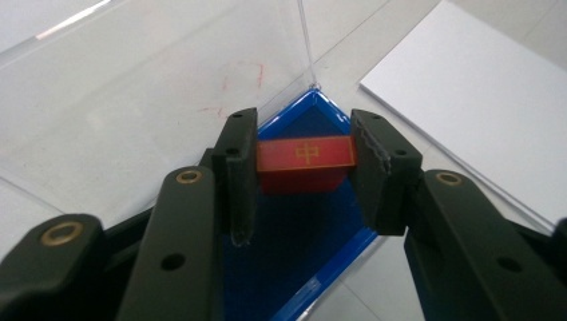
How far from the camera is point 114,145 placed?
171mm

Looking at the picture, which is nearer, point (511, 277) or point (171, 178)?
point (511, 277)

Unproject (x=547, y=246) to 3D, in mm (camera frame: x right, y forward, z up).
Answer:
(61, 66, -20)

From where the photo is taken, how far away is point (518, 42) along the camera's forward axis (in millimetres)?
207

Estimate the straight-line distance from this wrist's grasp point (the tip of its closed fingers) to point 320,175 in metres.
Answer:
0.014

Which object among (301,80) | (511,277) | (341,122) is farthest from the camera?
(301,80)

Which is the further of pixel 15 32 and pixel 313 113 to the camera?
pixel 15 32

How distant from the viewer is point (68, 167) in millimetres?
165

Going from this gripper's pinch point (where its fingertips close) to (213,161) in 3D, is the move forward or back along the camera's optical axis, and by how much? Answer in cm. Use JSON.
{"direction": "back", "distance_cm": 2.6}

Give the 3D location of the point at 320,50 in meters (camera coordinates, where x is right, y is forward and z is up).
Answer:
(0.025, 0.200, 0.076)

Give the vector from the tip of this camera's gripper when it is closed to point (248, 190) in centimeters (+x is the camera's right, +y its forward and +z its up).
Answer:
(-1.5, -2.2, -1.3)

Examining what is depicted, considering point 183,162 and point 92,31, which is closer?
point 183,162

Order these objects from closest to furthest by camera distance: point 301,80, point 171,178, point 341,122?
point 171,178
point 341,122
point 301,80

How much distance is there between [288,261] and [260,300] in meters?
0.021

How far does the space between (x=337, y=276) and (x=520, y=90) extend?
0.173 metres

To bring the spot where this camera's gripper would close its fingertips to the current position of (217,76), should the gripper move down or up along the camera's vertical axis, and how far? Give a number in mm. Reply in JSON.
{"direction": "up", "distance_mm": 50}

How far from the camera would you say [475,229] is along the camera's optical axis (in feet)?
0.198

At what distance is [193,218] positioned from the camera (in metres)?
0.063

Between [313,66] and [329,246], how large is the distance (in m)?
0.119

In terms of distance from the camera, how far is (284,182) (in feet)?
0.368

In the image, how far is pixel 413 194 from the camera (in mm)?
81

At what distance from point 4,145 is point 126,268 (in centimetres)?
16.7

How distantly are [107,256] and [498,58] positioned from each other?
0.812 feet

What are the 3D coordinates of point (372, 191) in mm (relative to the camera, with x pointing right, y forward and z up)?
(27, 90, -10)

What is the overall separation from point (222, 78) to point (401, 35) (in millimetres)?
130

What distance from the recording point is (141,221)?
3.01 inches

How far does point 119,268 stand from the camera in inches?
2.53
